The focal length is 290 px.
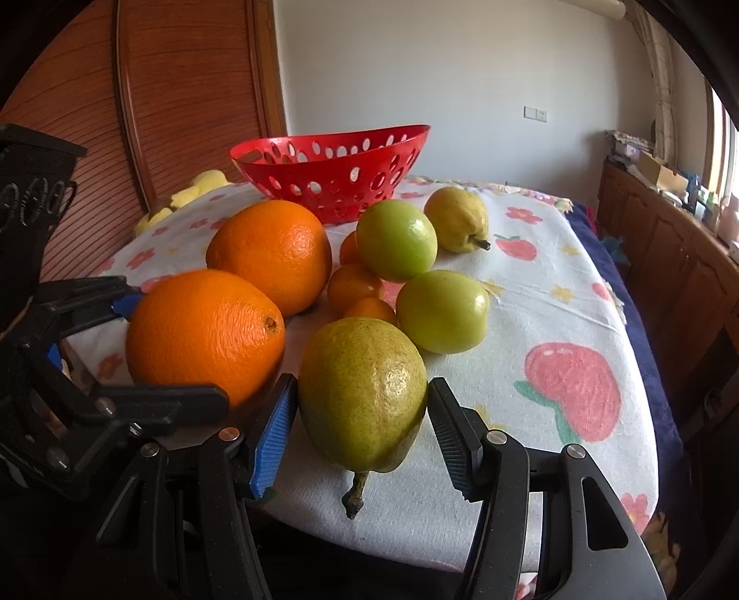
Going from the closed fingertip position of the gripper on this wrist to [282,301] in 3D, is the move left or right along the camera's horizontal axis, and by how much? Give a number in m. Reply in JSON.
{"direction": "left", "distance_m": 0.048}

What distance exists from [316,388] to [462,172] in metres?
2.154

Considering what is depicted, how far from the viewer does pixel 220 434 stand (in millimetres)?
73

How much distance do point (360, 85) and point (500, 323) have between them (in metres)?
2.187

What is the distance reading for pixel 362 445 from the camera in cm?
9.0

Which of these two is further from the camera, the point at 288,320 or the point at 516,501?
the point at 288,320

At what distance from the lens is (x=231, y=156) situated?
0.255 meters

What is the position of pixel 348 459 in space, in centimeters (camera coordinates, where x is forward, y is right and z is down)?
(9.2, -0.5, 5.6)

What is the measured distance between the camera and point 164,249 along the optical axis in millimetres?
325

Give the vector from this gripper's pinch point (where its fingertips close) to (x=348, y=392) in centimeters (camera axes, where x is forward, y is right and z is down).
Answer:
(-3.5, -0.6, -0.7)

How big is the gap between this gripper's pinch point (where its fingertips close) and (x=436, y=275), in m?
0.071

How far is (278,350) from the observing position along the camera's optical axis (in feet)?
0.401

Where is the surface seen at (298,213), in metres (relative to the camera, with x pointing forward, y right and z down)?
(0.167, -0.040, -0.057)

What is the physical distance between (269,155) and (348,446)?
39.7 cm

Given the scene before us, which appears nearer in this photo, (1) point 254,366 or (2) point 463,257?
(1) point 254,366

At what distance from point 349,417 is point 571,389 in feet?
0.452

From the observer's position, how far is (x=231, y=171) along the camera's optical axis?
1.039 m

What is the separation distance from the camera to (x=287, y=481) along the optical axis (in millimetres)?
112

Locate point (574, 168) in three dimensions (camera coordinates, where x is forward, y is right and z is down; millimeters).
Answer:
(1433, 1521, -985)

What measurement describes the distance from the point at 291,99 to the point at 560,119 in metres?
2.071

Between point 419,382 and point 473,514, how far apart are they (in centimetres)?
6.9

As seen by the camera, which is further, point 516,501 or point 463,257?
point 463,257

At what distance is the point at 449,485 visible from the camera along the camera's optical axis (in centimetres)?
10.6

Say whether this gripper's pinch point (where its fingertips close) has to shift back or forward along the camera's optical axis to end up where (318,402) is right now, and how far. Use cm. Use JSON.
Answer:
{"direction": "back", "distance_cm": 3.2}

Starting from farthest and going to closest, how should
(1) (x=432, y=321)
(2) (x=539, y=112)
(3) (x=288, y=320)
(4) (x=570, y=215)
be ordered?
(2) (x=539, y=112) > (4) (x=570, y=215) > (3) (x=288, y=320) > (1) (x=432, y=321)

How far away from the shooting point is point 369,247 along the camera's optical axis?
0.551ft

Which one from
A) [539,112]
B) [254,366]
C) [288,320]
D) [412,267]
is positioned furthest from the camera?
[539,112]
